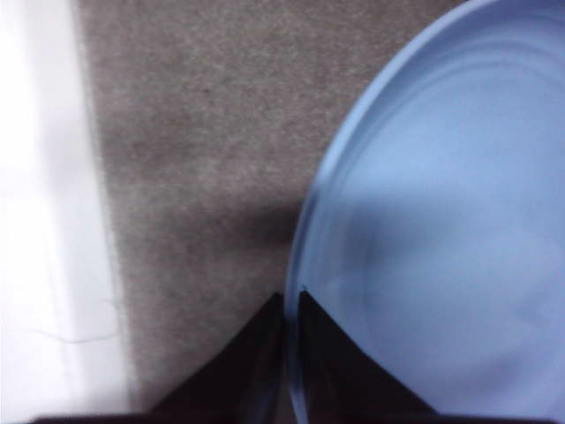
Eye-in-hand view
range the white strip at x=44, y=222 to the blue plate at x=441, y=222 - 144 mm
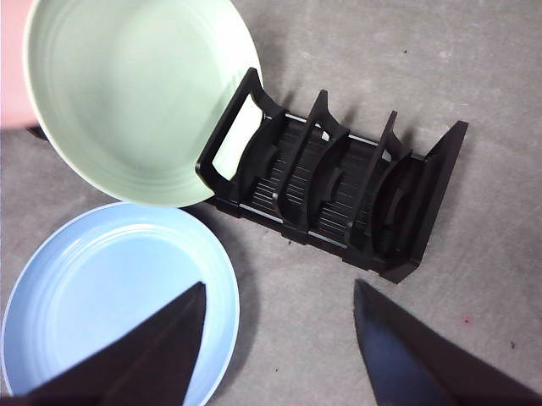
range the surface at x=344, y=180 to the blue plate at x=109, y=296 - 238 mm
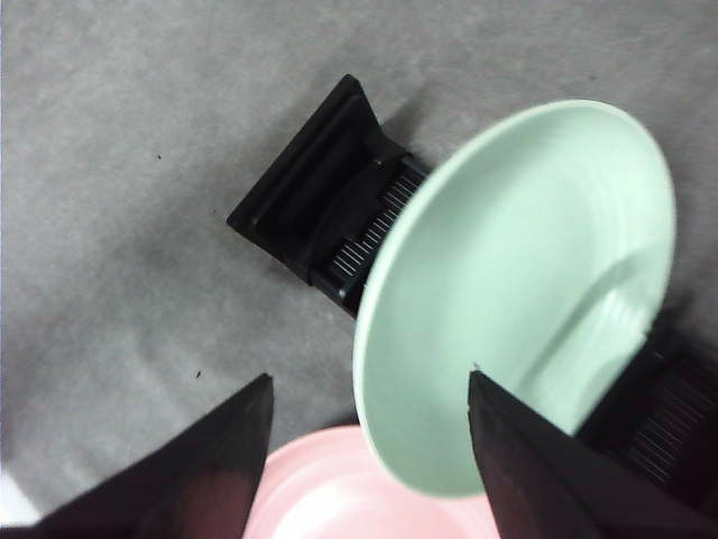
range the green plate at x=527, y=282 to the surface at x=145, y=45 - 382 mm
